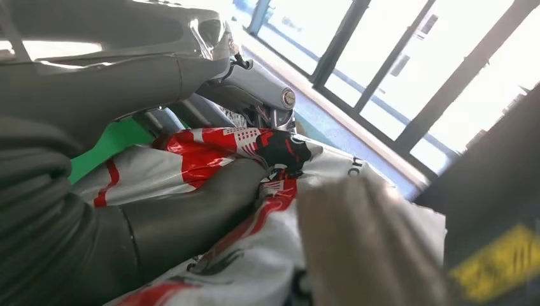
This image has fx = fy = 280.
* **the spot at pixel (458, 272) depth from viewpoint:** 21.2 cm
